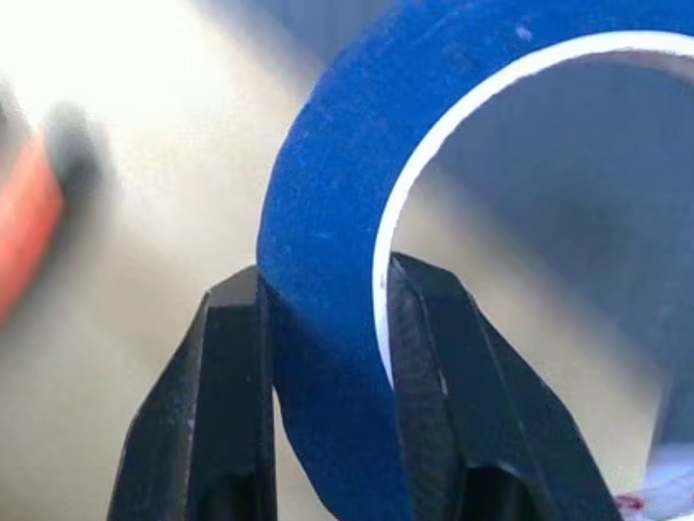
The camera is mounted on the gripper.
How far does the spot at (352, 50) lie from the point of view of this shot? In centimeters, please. Approx. 10.4cm.
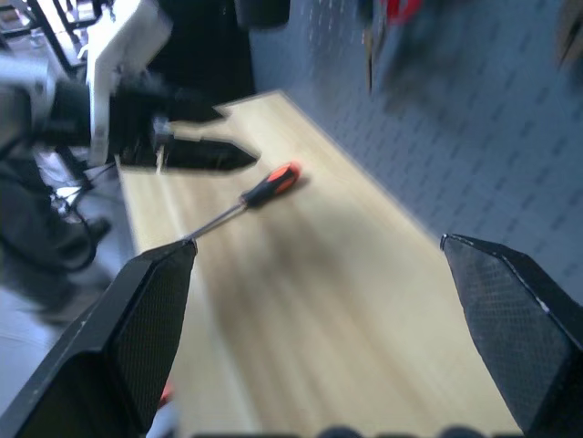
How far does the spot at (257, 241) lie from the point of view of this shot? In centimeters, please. Approx. 38.8cm.
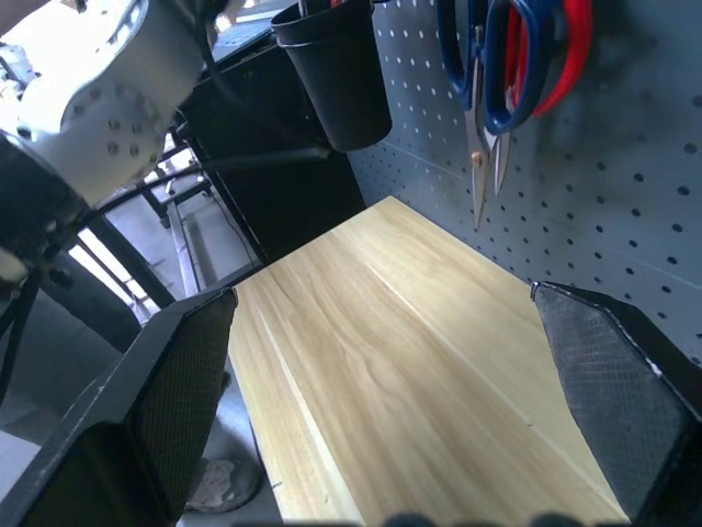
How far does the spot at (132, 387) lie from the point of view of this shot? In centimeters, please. Approx. 6.4cm.
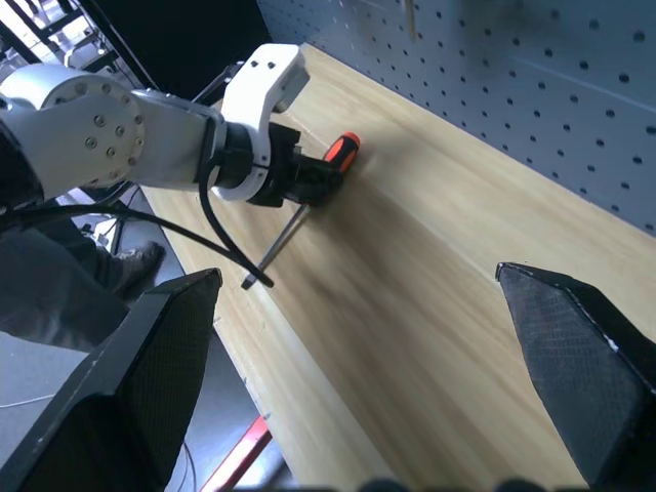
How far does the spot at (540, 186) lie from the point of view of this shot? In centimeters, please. Approx. 31.0cm.
